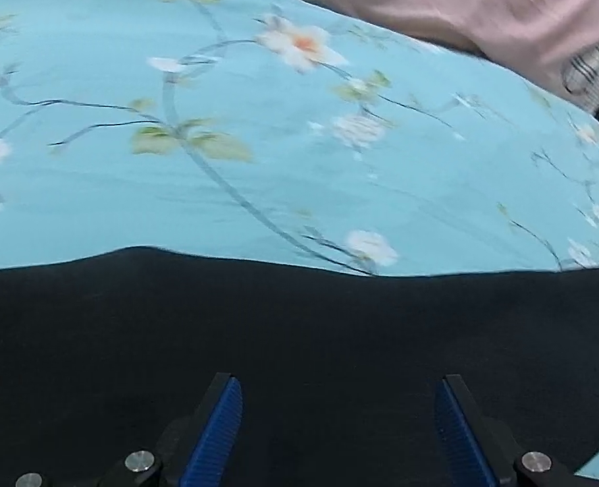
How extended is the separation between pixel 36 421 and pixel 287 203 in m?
0.189

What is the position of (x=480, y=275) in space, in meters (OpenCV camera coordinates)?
(0.111, 0.019, 0.231)

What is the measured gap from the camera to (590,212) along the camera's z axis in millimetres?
377

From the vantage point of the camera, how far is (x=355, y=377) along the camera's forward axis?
0.166 metres

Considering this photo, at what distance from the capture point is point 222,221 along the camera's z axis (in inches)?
8.99

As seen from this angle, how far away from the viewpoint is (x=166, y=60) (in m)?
0.320

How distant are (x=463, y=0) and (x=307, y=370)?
618mm

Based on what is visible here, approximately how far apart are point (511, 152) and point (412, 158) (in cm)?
15.7

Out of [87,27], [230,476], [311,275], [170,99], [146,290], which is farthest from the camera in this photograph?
[87,27]

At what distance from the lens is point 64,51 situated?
0.937 ft

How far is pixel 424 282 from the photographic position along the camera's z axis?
0.215 metres

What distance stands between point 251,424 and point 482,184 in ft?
0.956

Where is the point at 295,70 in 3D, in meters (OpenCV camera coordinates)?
(-0.006, -0.175, 0.385)

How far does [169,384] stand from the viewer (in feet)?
0.452

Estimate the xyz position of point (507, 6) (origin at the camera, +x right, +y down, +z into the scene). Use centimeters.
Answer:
(33.6, -41.3, 53.6)

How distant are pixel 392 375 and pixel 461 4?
1.964 ft

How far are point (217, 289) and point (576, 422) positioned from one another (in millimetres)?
206

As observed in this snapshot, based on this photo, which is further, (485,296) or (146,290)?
(485,296)

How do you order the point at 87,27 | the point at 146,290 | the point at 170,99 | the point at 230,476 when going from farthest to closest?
the point at 87,27 → the point at 170,99 → the point at 146,290 → the point at 230,476

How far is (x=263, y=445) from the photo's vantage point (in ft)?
0.445

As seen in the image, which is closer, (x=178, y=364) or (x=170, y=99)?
(x=178, y=364)

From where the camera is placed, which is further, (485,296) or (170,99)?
(170,99)

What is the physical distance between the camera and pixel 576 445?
16.3 centimetres
